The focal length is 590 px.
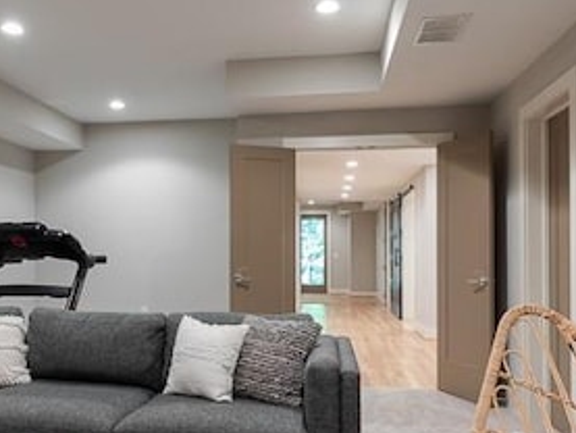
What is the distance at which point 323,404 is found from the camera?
2346mm

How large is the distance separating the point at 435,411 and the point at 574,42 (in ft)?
8.14

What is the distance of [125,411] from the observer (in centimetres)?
253

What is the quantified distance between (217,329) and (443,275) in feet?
8.64

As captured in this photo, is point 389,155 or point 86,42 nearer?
point 86,42

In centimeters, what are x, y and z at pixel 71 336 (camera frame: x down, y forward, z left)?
(63, 296, 114)

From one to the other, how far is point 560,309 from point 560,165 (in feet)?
3.12

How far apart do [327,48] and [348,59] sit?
0.22m

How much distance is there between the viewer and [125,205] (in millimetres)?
6147

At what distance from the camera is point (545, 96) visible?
3818 mm

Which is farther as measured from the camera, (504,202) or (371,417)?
(504,202)

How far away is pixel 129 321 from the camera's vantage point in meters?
2.99

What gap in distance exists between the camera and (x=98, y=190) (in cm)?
620

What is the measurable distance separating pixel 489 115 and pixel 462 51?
59.3 inches

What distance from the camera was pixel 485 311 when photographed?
4.64 m

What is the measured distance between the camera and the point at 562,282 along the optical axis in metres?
4.00

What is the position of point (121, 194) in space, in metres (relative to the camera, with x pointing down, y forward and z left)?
(-0.22, 6.17, 1.79)

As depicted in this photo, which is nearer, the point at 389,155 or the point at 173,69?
the point at 173,69

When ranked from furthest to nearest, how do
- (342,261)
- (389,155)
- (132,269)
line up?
(342,261) → (389,155) → (132,269)

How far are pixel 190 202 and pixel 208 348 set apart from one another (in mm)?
3509

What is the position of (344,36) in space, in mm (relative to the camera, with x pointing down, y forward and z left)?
(-1221, 4169, -359)

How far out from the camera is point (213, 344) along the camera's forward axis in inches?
107

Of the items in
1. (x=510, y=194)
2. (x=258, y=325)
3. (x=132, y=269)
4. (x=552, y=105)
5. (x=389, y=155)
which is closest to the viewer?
(x=258, y=325)
